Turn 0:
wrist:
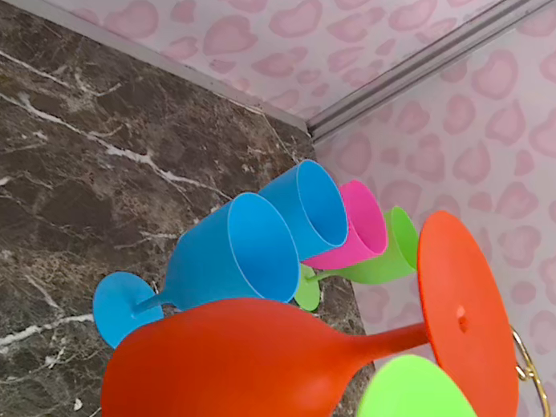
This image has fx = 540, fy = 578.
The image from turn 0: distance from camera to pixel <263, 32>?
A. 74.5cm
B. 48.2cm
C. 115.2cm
A. 74.5cm

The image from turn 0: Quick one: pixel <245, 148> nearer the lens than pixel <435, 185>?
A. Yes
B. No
A. Yes

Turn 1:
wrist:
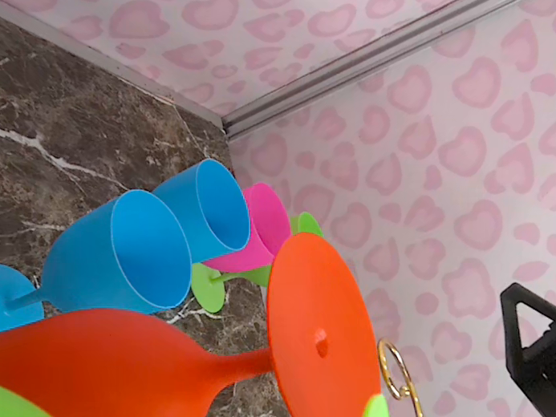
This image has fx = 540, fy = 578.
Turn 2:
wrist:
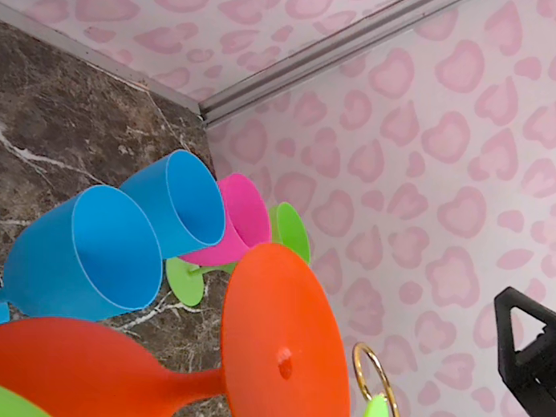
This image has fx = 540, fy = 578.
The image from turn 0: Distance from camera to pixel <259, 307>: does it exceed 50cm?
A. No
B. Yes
A. No

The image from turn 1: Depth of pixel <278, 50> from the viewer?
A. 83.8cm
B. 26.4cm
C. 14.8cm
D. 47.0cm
A. 83.8cm

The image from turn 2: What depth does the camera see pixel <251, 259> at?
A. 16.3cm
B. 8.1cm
A. 16.3cm

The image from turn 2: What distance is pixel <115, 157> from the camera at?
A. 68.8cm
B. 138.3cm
A. 68.8cm

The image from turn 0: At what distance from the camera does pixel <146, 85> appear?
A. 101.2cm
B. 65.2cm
B. 65.2cm

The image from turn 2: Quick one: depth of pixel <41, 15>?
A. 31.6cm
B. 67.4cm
B. 67.4cm

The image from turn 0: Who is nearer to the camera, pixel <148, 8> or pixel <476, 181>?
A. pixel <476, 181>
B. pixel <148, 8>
B. pixel <148, 8>

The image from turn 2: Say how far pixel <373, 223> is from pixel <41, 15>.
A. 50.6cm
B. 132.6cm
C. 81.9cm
A. 50.6cm

